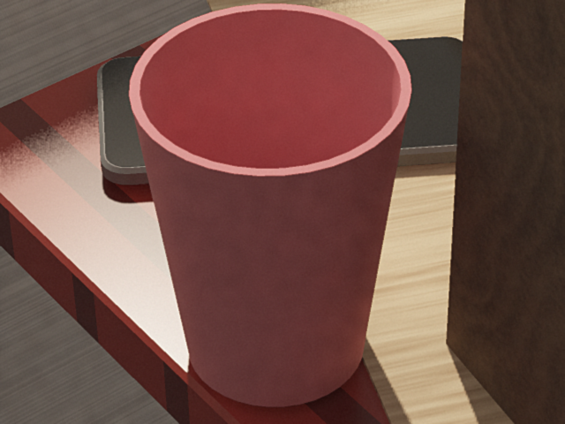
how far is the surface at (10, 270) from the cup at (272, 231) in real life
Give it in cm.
About 61.5 cm.
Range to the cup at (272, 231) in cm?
About 58.7 cm.
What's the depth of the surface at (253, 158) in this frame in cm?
About 65.9 cm.
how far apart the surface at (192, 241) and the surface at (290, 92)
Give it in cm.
About 7.0 cm.
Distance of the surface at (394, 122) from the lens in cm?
About 58.6 cm.
